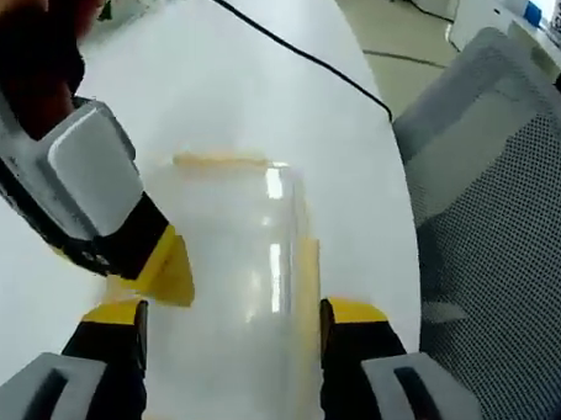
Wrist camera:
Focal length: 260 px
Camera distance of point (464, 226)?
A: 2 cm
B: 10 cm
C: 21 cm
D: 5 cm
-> C
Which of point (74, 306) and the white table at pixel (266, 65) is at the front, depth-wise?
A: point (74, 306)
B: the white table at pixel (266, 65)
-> A
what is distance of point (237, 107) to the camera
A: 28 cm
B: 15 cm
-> A
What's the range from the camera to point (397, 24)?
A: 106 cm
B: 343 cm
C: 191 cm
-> C
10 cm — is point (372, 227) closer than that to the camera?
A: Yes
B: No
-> B
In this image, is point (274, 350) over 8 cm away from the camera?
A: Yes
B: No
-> A
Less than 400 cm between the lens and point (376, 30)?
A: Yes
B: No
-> A
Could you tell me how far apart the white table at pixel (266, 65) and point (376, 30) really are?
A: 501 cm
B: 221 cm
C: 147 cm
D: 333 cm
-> B
